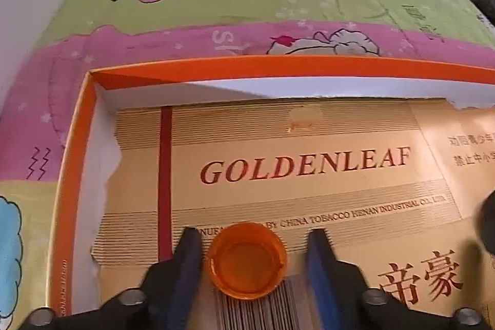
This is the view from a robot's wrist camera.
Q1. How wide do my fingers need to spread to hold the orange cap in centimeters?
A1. 3.0 cm.

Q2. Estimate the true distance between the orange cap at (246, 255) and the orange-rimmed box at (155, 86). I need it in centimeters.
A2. 9.5 cm.

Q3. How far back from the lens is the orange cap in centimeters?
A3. 11.9 cm.

